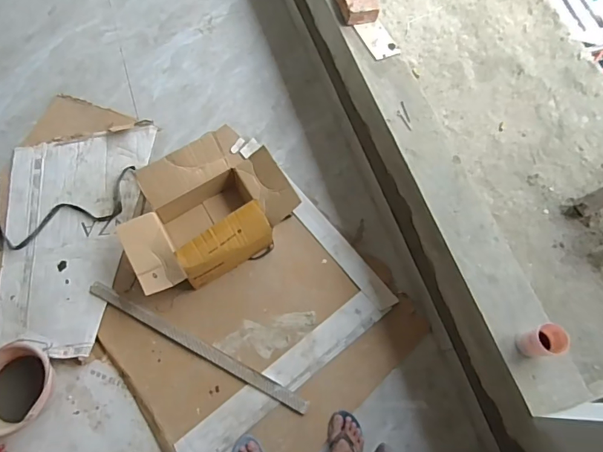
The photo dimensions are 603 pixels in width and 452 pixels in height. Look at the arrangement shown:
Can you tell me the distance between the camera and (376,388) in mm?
1362

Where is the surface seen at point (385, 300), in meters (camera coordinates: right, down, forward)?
(0.274, 0.244, 1.454)

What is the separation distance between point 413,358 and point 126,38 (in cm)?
174.5

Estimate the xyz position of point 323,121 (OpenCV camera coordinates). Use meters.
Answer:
(0.090, -0.434, 1.816)

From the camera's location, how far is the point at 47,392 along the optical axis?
1156 millimetres

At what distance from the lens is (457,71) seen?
1544 mm

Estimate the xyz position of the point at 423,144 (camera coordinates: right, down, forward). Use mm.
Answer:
(351, -237, 1288)

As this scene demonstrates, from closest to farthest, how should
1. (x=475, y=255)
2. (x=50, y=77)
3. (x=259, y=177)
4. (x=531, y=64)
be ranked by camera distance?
(x=475, y=255) → (x=259, y=177) → (x=531, y=64) → (x=50, y=77)

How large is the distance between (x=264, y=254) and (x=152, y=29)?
1179 millimetres

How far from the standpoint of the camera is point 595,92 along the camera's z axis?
5.199 ft

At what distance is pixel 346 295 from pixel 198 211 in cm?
59.8

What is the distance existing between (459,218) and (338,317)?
1.615ft

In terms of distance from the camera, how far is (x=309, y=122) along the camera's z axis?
186.3cm

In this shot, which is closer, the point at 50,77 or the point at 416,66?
the point at 416,66

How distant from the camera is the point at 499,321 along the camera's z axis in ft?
3.654

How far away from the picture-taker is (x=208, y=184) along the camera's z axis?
1542mm

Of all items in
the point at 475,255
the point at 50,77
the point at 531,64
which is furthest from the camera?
the point at 50,77

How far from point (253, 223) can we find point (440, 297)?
59.9 centimetres

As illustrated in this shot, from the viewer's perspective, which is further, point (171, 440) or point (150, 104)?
point (150, 104)

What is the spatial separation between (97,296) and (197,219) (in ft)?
1.383

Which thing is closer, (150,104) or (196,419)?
(196,419)

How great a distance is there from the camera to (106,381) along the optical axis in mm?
1315

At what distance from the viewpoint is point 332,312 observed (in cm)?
143.9
